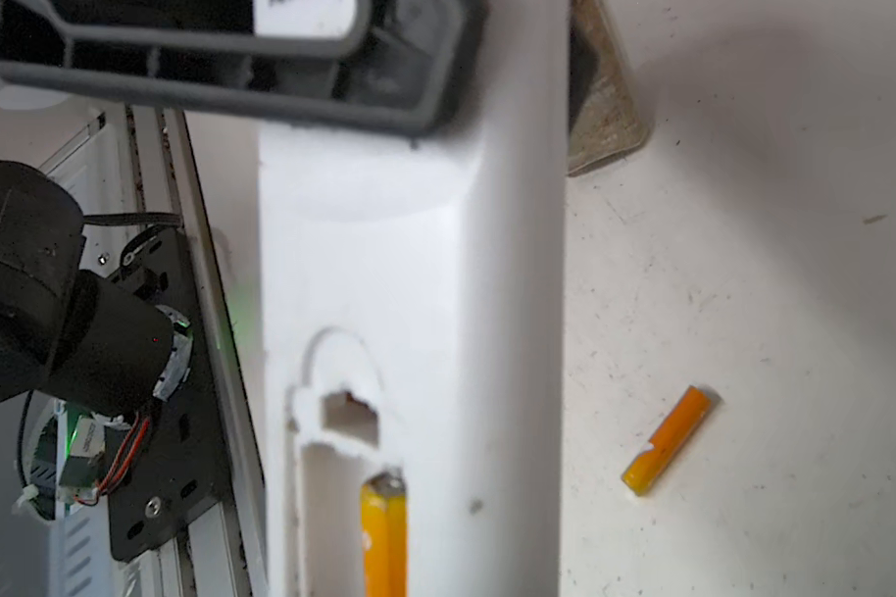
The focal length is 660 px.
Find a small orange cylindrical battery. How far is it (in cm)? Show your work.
Location: (694, 404)
Edges: (631, 488), (705, 391)
Size in the image = sqrt((705 - 631)^2 + (488 - 391)^2) = 122 px
Real size: about 4.4 cm
Depth = focal length * real size / size in the image = 660 * 4.4 / 122 = 23.8 cm
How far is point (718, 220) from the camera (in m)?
0.284
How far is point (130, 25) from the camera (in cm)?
9.6
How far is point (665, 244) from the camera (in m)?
0.290
